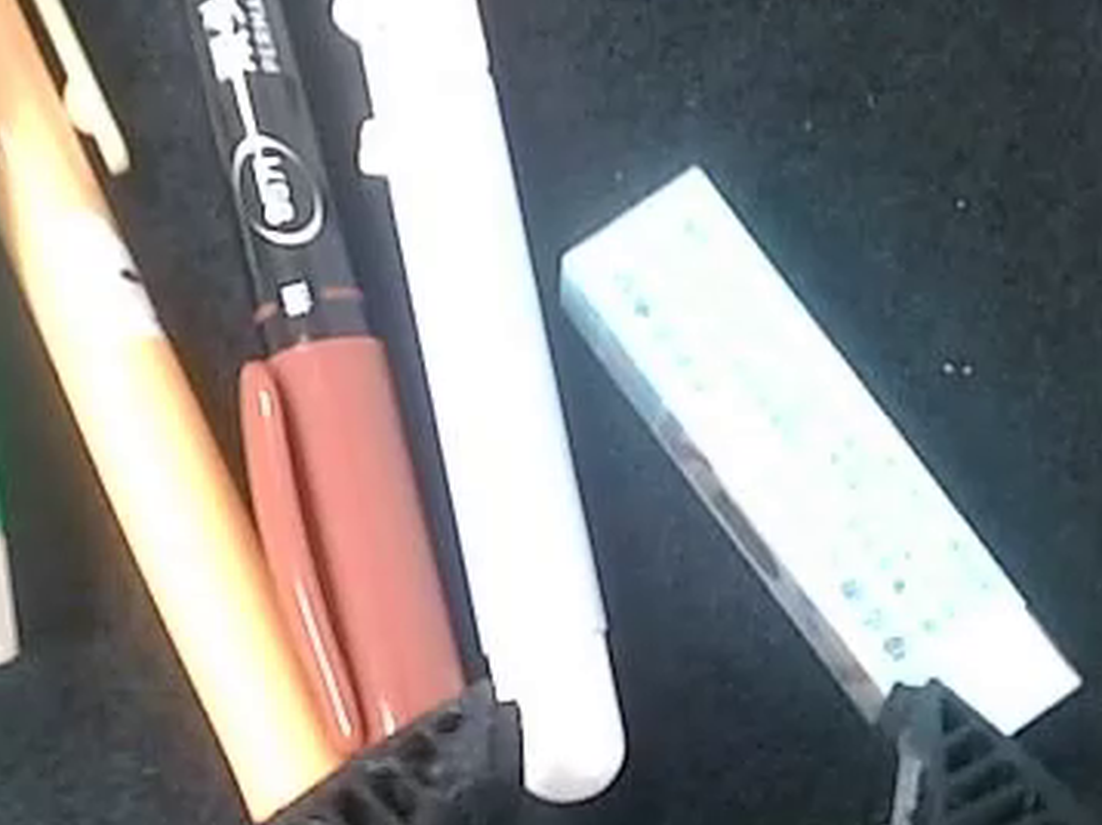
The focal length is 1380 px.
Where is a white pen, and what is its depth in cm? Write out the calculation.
Location: (457, 284)
Endpoints: (414, 320), (538, 294)
Span in pixels = √((538 - 414)² + (320 - 294)²) = 127 px
Actual span ≈ 1.3 cm
Distance from the camera = focal length × actual span / span in pixels = 1380 × 1.3 / 127 = 14.1 cm
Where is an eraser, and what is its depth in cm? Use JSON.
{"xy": [817, 454], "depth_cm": 14.3}
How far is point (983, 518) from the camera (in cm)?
15.6
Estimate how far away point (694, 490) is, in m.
0.15
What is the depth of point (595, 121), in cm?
15.8
